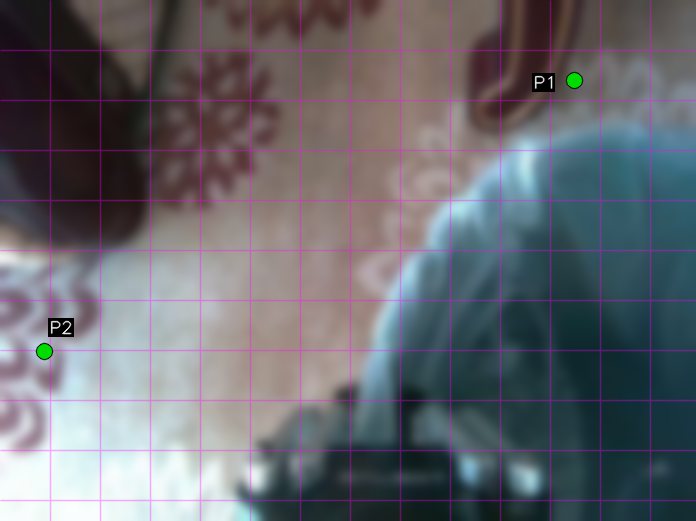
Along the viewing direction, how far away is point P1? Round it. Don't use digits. seventeen inches
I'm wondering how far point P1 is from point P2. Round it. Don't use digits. twenty-seven inches
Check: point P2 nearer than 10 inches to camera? no
